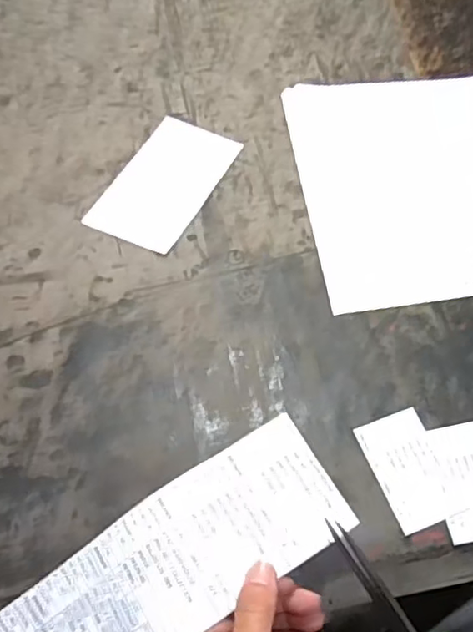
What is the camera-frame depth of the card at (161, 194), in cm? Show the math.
Opposite edges: (204, 129), (121, 241)
Real size parallel to the image plane ≈ 13.5 cm
Size in pixels = sqrt((204 - 121)^2 + (241 - 129)^2) = 139 px
Focal length ≈ 600 px
Distance from the camera = focal length * real size / size in pixels = 600 * 13.5 / 139 = 58.3 cm
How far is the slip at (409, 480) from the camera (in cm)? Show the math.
Opposite edges: (382, 418), (437, 525)
Real size parallel to the image plane ≈ 9.2 cm
Size in pixels = sqrt((437 - 382)^2 + (525 - 418)^2) = 120 px
Distance from the camera = focal length * real size / size in pixels = 600 * 9.2 / 120 = 46.0 cm
